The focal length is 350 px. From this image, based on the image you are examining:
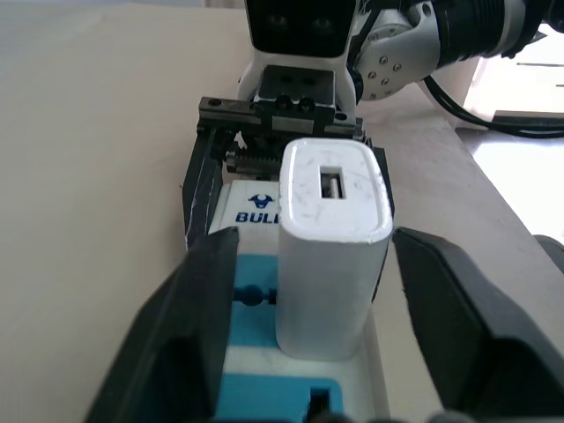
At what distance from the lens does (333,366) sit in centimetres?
10.9

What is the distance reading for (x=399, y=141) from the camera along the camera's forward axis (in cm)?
26.0

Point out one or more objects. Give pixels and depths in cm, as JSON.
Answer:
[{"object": "white charger", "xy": [332, 256], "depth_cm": 7.9}]

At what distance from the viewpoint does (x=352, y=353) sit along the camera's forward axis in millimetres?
109

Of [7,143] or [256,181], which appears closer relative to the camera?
[256,181]

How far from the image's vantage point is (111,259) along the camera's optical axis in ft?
0.523

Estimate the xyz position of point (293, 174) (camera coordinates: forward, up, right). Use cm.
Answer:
(9.4, 1.0, 0.3)

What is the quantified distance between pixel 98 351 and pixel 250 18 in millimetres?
143

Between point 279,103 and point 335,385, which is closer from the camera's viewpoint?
point 335,385

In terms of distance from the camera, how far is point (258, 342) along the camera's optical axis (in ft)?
0.355

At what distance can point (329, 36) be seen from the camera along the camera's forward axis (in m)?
0.146

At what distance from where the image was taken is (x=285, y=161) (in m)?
0.096

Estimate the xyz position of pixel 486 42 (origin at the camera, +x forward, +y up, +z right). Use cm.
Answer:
(23.2, 11.6, 13.9)

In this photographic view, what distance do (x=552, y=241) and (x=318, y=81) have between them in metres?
0.301

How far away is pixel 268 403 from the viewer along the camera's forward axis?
0.097 meters

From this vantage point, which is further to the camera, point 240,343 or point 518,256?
point 518,256

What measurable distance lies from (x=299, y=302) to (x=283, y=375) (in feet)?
0.100
